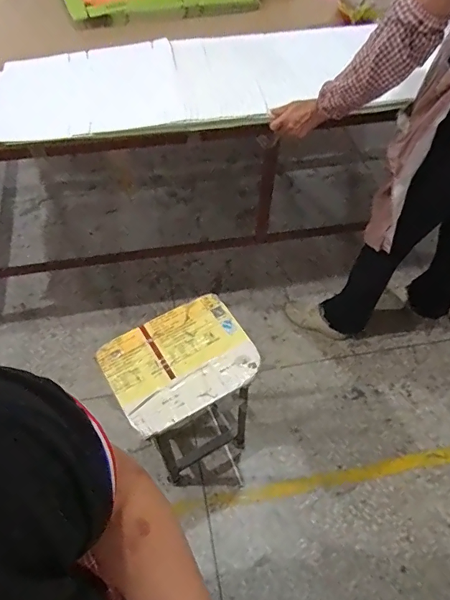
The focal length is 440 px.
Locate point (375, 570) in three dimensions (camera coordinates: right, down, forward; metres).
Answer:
(0.422, 0.758, 1.176)

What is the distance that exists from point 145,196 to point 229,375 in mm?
1402

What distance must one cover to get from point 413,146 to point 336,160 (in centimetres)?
123.9

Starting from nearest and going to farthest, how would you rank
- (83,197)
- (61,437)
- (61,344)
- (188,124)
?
(61,437) < (188,124) < (61,344) < (83,197)

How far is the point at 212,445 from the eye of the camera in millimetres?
1263

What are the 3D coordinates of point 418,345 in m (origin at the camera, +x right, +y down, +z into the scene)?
(0.713, 0.172, 1.621)

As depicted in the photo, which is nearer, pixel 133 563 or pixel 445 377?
pixel 133 563

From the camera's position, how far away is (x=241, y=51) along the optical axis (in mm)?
1315

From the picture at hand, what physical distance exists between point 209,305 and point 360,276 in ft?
1.939

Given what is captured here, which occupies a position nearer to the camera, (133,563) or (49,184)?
(133,563)

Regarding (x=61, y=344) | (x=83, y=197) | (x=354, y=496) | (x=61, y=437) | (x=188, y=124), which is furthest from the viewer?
(x=83, y=197)

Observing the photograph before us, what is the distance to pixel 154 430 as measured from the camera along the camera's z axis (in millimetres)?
840

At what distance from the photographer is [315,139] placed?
2.173m

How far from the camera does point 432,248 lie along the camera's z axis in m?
1.544

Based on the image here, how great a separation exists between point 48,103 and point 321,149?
1298 millimetres

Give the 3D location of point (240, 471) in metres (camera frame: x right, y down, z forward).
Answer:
(0.047, 0.538, 1.332)

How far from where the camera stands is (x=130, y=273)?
1.819 metres

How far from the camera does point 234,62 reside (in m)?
1.332

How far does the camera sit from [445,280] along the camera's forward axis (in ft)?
5.114

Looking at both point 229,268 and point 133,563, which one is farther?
point 229,268

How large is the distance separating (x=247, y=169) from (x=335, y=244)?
602 millimetres

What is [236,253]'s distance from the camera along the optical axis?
179.0 centimetres

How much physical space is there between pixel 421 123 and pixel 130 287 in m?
1.214
